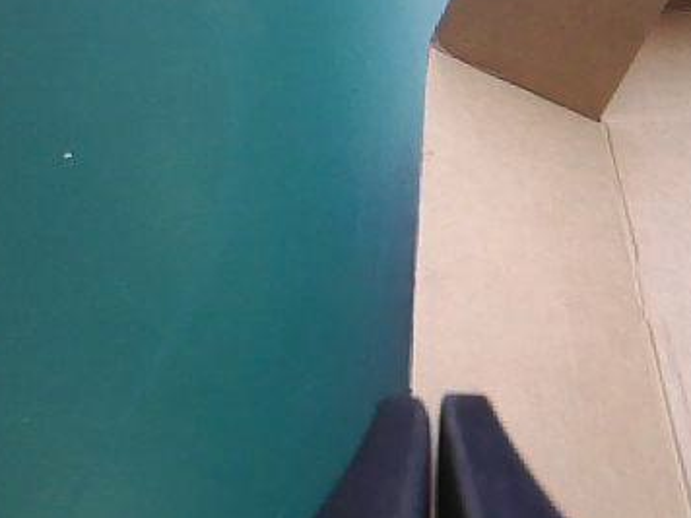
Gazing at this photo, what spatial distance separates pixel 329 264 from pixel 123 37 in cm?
24.0

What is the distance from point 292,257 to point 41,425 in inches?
4.59

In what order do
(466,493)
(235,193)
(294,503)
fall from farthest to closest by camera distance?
(235,193), (294,503), (466,493)

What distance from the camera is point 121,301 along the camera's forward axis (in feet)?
1.293

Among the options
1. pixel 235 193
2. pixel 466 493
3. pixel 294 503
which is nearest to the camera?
pixel 466 493

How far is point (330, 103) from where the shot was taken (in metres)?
0.497

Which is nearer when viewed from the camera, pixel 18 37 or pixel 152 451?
pixel 152 451

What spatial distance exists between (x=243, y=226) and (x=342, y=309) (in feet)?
0.232

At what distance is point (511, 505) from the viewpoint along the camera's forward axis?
0.090m

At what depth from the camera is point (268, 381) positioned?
0.356 m

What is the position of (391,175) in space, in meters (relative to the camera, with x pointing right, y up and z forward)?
(0.021, 0.039, 0.447)

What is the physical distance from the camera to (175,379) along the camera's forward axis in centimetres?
36.0

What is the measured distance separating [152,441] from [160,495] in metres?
0.023

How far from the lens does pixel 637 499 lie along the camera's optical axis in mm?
296

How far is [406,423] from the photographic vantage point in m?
0.108

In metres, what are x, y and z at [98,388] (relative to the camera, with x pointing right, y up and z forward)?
(-0.088, -0.047, 0.360)

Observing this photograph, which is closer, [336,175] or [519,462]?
[519,462]

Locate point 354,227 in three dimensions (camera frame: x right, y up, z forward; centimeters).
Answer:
(0.4, 1.4, 41.9)

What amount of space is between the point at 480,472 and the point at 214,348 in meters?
0.282

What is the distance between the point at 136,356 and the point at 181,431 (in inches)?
1.71

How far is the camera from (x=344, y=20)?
0.567m

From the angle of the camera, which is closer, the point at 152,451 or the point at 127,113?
the point at 152,451

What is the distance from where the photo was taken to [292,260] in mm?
405
